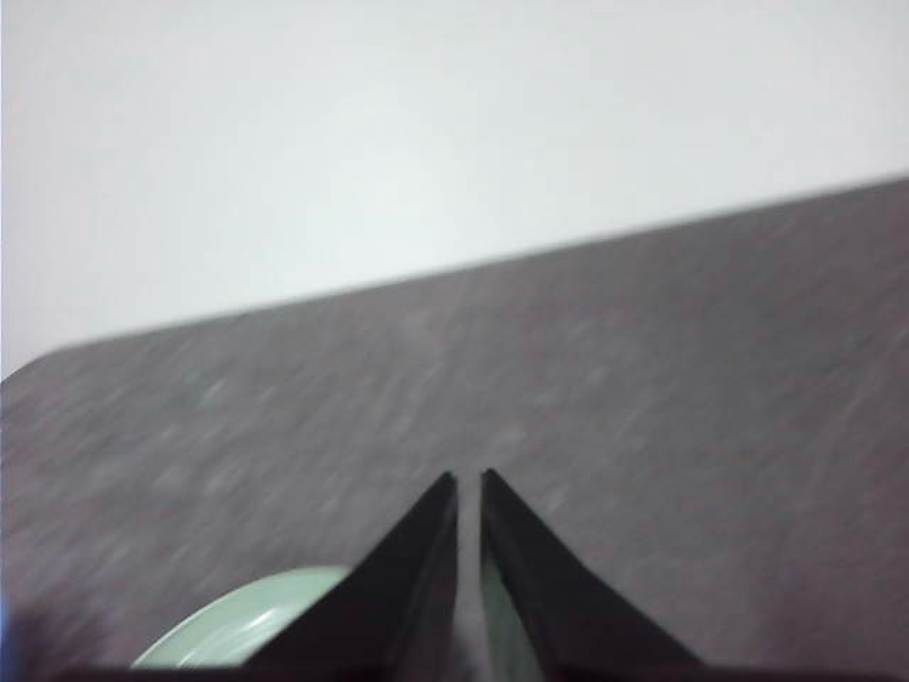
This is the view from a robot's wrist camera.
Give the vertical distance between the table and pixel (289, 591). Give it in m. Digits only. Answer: 0.020
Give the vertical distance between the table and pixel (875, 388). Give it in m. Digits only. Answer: 0.000
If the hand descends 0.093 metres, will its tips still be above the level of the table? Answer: Yes
